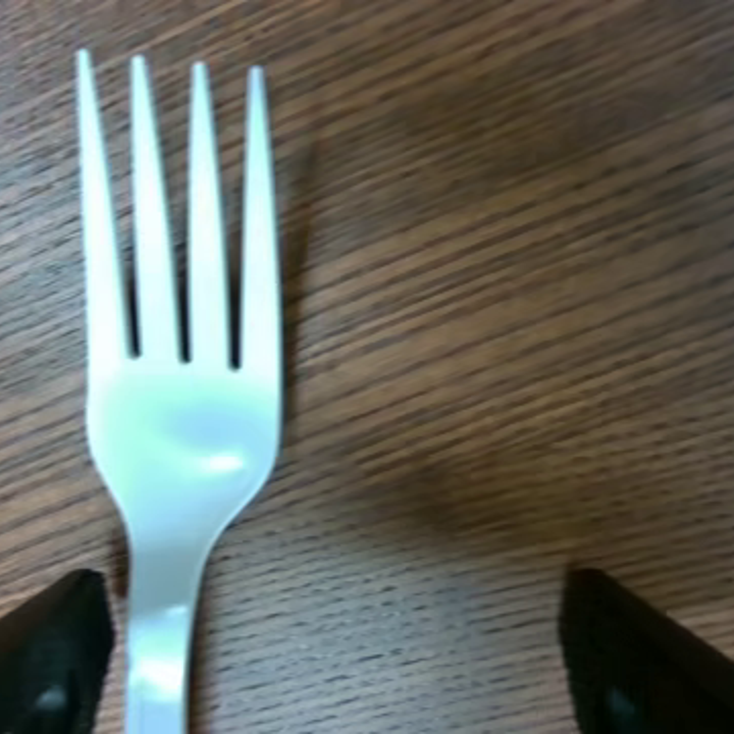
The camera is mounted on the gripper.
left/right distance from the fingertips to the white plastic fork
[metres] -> Roughly 0.021 m to the left for the white plastic fork.
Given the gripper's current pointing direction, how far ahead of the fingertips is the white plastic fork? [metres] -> I'd say 0.010 m.
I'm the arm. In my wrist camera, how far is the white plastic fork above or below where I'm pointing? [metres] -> It's 0.025 m up.
